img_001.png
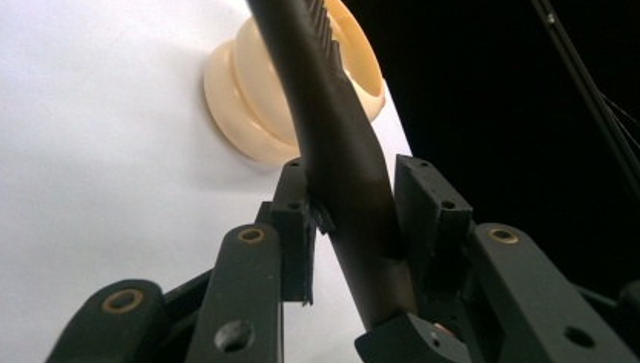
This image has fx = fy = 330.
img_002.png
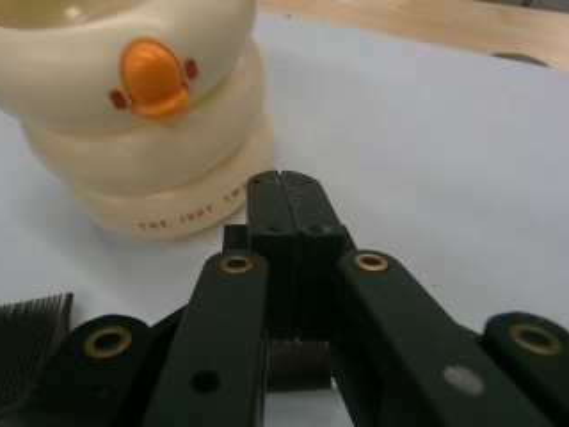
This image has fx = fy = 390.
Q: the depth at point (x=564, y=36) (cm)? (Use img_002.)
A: It's about 28.0 centimetres away.
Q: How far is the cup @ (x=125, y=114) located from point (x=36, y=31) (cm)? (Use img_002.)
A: Just about 3.2 centimetres.
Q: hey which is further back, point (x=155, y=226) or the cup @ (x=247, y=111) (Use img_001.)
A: The cup @ (x=247, y=111) is the more distant one.
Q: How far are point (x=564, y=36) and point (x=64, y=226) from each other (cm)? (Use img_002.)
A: Straight line: 34.0 centimetres.
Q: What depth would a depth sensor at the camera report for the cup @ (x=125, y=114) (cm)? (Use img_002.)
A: Roughly 11.3 centimetres from the viewpoint.
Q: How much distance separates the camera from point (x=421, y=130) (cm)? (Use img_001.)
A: The camera is 128.3 centimetres from point (x=421, y=130).
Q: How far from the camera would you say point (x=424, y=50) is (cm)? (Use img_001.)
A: Its depth is about 127.8 centimetres.
